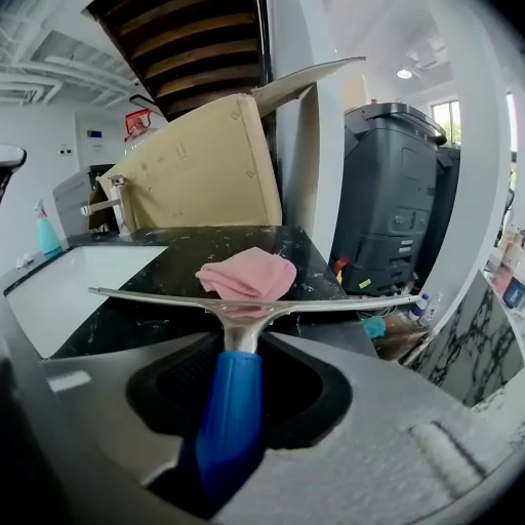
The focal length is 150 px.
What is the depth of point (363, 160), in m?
0.48
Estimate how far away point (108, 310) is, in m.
0.14
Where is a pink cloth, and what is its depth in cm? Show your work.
Pixel: (253, 274)
Edge pixels: (197, 272), (294, 275)
Size in pixels = sqrt((294 - 197)**2 + (275 - 272)**2) = 97 px
True size ~ 11.5 cm
Distance from the camera = focal length * true size / size in pixels = 150 * 11.5 / 97 = 17.8 cm
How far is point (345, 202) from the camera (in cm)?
62.2
